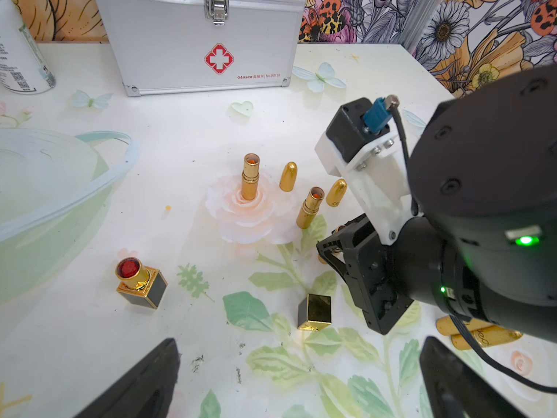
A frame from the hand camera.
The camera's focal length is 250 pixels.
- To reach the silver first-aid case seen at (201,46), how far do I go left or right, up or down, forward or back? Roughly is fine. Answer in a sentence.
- The three-part move needed to put the fingertips on the silver first-aid case is 14 cm to the left, 13 cm up and 34 cm forward.
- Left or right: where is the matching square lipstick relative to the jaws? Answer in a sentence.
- Horizontally, the matching square lipstick is offset from the gripper to the left.
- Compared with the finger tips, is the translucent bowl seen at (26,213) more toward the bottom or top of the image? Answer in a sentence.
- The translucent bowl seen at (26,213) is closer to the top edge than the finger tips.
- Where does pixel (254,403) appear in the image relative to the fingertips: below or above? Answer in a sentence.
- In the image, pixel (254,403) is below the fingertips.
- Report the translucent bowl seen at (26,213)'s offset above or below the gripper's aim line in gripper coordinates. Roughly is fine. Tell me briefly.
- The gripper should go 2 cm down.
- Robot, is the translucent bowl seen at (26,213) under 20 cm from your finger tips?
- No
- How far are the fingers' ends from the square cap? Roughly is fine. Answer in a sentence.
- Right now, the square cap is 13 cm from the gripper tips.
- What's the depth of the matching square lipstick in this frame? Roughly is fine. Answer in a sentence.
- The distance between the lens and the matching square lipstick is 19 cm.
